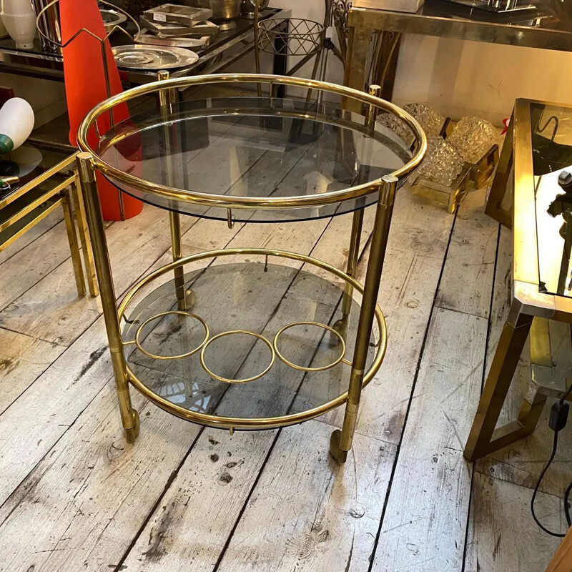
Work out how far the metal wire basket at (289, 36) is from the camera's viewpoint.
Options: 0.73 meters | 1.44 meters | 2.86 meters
2.86 meters
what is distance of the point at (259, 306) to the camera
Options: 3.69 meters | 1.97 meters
1.97 meters
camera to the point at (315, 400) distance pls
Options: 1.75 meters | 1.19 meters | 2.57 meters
1.75 meters
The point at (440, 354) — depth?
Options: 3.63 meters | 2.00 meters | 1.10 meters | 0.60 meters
2.00 meters
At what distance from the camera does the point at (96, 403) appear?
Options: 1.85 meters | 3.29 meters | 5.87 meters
1.85 meters
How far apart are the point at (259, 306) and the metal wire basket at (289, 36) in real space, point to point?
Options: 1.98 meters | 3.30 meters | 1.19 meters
1.19 meters
